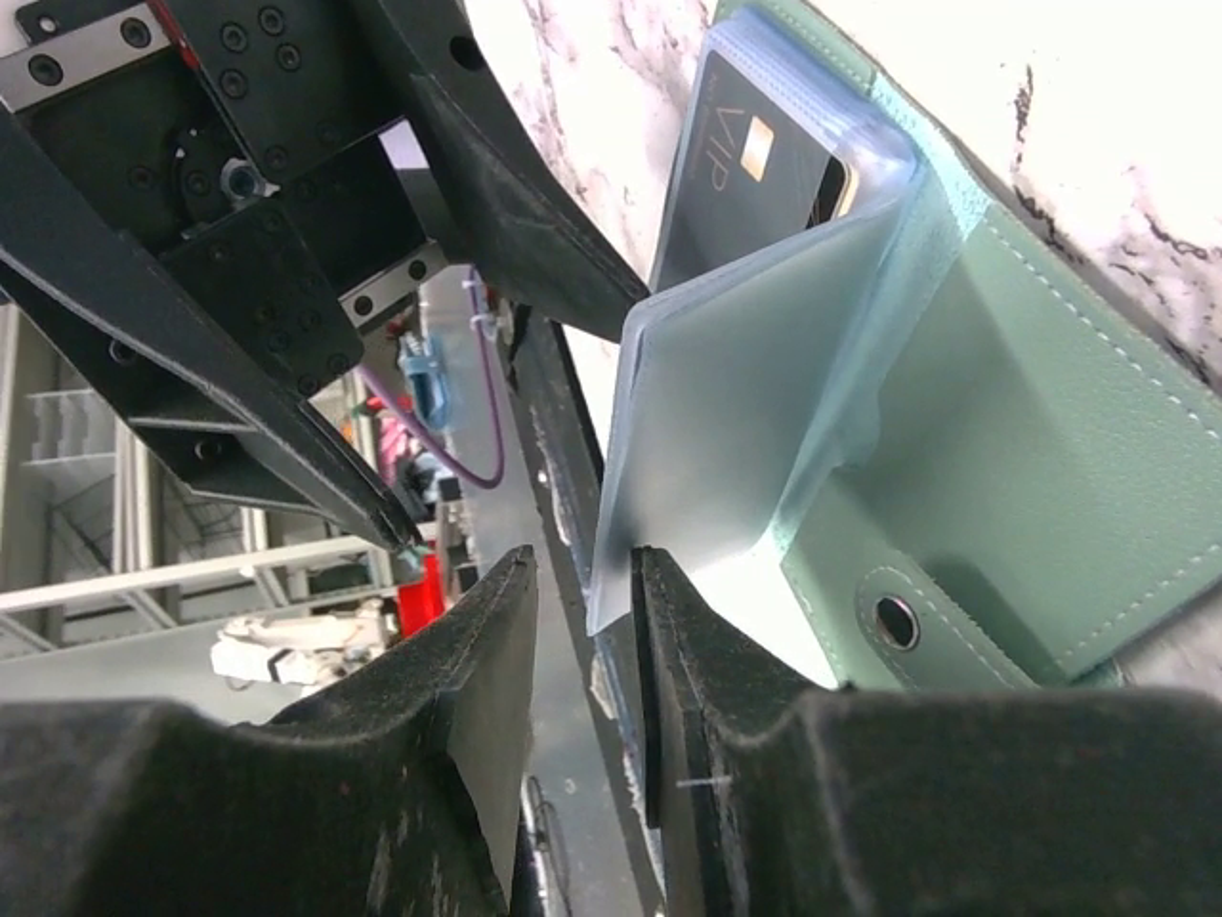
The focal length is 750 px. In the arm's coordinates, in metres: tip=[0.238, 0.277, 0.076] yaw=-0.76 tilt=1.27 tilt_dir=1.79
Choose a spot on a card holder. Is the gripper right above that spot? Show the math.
Card holder: pixel (1003, 476)
Going straight down, the gripper lands at: (619, 556)
Offset right in the image ≈ 0.041 m
Offset up in the image ≈ 0.022 m
Image right, in the arm's axes = (cos(yaw), sin(yaw)) = (cos(-0.76), sin(-0.76)) = (0.725, -0.689)
Image up, in the arm's axes = (-sin(yaw), cos(yaw)) = (0.689, 0.725)
Move = offset right × image right + offset up × image up = 0.041 × (0.725, -0.689) + 0.022 × (0.689, 0.725) = (0.045, -0.012) m
Goal = tip + move = (0.238, 0.277) + (0.045, -0.012) = (0.283, 0.265) m
Distance to move = √(0.045² + (-0.012)²) = 0.047 m
Lined up (within 0.02 m)? 0.047 ≥ 0.02, so no
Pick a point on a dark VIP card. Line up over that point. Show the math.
Dark VIP card: pixel (753, 182)
Going straight down, the gripper lands at: (619, 556)
Offset right in the image ≈ -0.018 m (measured in the arm's xy plane; from this camera angle, the point appears right of the landing spot)
Offset up in the image ≈ 0.073 m
Image right, in the arm's axes = (cos(yaw), sin(yaw)) = (cos(-0.76), sin(-0.76)) = (0.725, -0.689)
Image up, in the arm's axes = (-sin(yaw), cos(yaw)) = (0.689, 0.725)
Move = offset right × image right + offset up × image up = -0.018 × (0.725, -0.689) + 0.073 × (0.689, 0.725) = (0.037, 0.065) m
Goal = tip + move = (0.238, 0.277) + (0.037, 0.065) = (0.275, 0.342) m
Distance to move = √(0.037² + 0.065²) = 0.075 m
Lined up already (within 0.02 m)? 0.075 ≥ 0.02, so no
